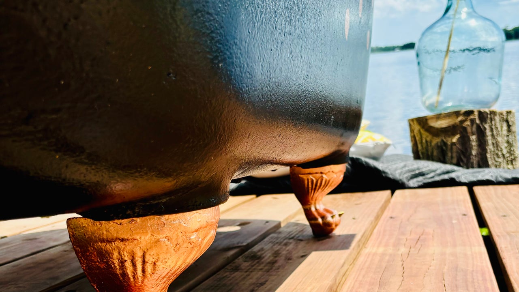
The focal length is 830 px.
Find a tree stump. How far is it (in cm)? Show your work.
Pixel: (467, 138)
Edge pixels: (411, 136), (516, 141)
Size in the image = √((516 - 411)² + (141 - 136)²) = 105 px
Real size ≈ 31.2 cm
Distance = focal length × real size / size in the image = 830 × 31.2 / 105 = 246.6 cm
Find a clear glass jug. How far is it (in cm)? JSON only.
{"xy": [464, 55], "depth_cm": 251.7}
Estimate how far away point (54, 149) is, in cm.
97.6
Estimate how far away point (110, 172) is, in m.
1.007
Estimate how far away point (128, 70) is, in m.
0.972
